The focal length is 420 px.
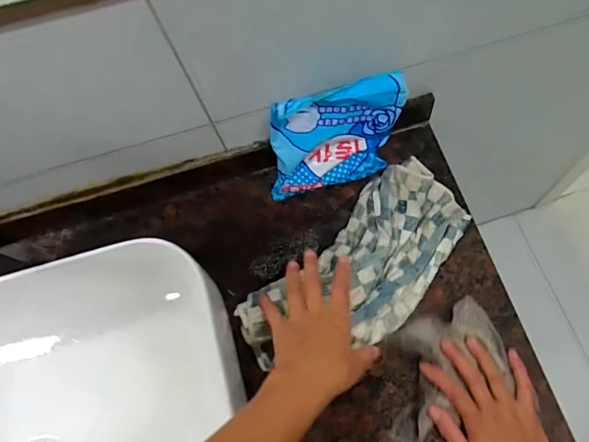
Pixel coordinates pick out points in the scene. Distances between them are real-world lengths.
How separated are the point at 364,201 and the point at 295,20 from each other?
0.314 metres

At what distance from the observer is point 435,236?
53.9cm

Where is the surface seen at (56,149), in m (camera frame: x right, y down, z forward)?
(-0.290, -0.088, 0.545)

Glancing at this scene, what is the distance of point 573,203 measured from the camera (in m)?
1.442

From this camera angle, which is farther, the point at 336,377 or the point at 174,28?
the point at 174,28

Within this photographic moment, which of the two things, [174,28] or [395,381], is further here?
[174,28]

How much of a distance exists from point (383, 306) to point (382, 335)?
0.112 feet

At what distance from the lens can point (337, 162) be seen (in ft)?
1.858

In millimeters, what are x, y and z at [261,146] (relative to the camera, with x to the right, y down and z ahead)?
(-44, -102, 588)

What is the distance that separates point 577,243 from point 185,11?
1417 millimetres

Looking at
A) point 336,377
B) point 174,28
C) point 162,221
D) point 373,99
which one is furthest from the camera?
point 162,221

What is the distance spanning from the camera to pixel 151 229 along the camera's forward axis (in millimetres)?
617

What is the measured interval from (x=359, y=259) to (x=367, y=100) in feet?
0.637

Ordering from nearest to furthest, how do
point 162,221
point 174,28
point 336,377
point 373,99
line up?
point 336,377 → point 373,99 → point 174,28 → point 162,221

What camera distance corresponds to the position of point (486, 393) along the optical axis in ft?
1.513

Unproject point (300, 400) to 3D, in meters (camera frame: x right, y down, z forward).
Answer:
(0.005, 0.143, 0.339)

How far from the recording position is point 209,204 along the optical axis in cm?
62.8

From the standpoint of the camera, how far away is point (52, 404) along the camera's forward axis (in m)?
0.499

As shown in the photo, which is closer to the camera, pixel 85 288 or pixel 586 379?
pixel 85 288

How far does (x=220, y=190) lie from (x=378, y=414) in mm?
368

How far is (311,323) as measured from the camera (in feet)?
1.352

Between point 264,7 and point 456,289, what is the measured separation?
484mm

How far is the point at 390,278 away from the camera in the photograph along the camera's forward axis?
527 mm
